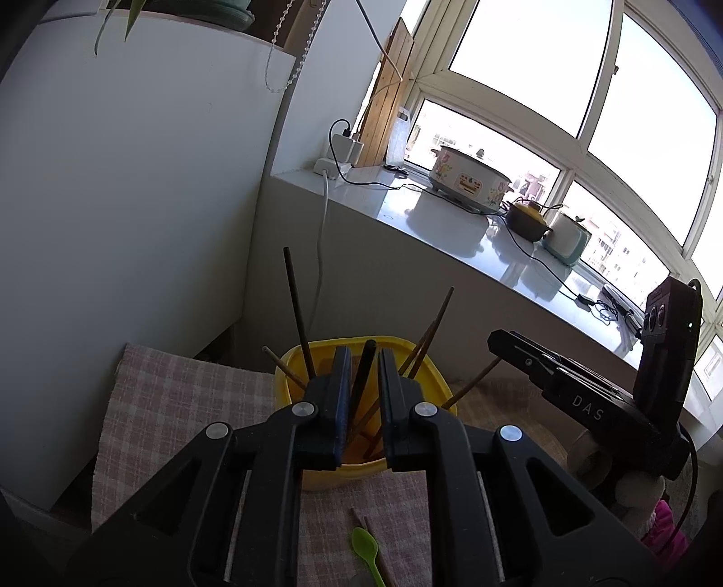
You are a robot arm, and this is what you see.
In camera coordinates, the surface at (497, 104) has a depth of 79.2 cm.
The z-distance from the camera to the surface at (430, 108) is 91.7 cm.
The depth of the surface at (281, 189) is 41.3 cm.
Between the surface at (370, 109) and the surface at (532, 302), the one more in the foreground is the surface at (532, 302).
